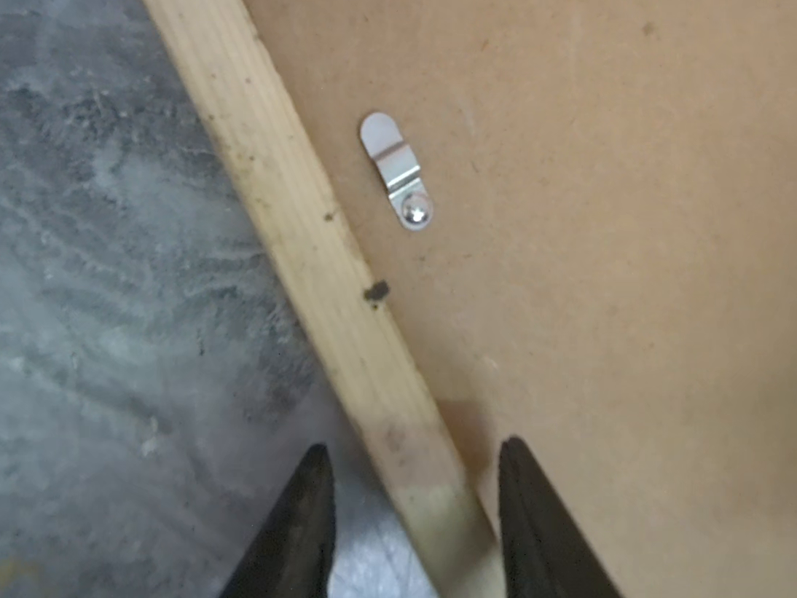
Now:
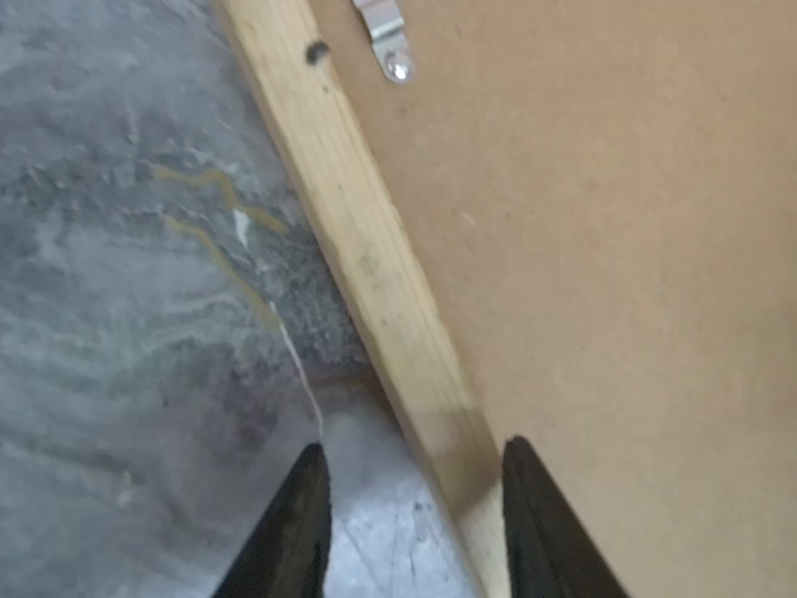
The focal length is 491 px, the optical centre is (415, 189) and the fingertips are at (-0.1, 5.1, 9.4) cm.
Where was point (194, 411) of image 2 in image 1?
[229, 364]
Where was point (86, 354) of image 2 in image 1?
[128, 290]
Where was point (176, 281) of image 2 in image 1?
[226, 227]
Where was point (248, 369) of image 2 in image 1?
[287, 327]
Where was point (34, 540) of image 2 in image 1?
[52, 479]
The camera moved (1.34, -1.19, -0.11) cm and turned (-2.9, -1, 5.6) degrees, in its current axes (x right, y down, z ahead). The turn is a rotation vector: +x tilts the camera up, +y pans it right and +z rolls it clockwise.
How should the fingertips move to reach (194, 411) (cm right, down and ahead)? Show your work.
Match in image 1: (229, 364)
Lens distortion: small
With the camera's turn undone = (229, 364) rotated by (2.9, 1, -5.6) degrees = (258, 352)
Shift in x = 258 - 194 = 64 px
Pixels from centre = 258 - 415 = -157 px
Depth = (focal length * move right - pixels from centre * move ahead) / shift = (491 * 1.34 - (-157) * (-0.11)) / 64 = (657.94 - 17.27) / 64 = 640.67 / 64 = 10.0 cm
Right of the camera ~ -4.5 cm
Down from the camera ~ 4.2 cm
From the fingertips = (right, down, depth) - fingertips = (-4.5, 4.2, 10.0) - (-0.1, 5.1, 9.4) = (-4.4, -0.9, 0.6) cm
Between the fingers? maybe
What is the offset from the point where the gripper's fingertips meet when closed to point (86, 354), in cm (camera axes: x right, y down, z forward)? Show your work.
Match in image 1: (128, 290)
Lens distortion: small
With the camera's turn undone = (128, 290) rotated by (2.9, 1, -5.6) degrees = (152, 290)
Shift in x = 152 - 86 = 66 px
Pixels from centre = 152 - 415 = -263 px
Depth = (focal length * move right - pixels from centre * move ahead) / shift = (491 * 1.34 - (-263) * (-0.11)) / 66 = (657.94 - 28.93) / 66 = 629.01 / 66 = 9.5 cm
Right of the camera ~ -6.4 cm
Down from the camera ~ 3.0 cm
From the fingertips = (right, down, depth) - fingertips = (-6.4, 3.0, 9.5) - (-0.1, 5.1, 9.4) = (-6.3, -2.1, 0.1) cm
Between the fingers? no
